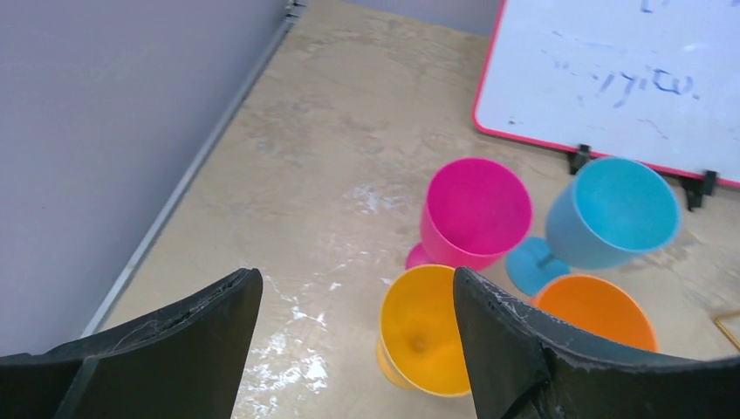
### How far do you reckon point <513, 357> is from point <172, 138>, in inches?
20 in

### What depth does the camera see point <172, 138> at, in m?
0.48 m

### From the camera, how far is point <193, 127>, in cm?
51 cm

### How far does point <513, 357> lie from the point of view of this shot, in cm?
9 cm

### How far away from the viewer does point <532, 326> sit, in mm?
86 mm

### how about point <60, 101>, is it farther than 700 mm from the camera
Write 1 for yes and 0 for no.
0

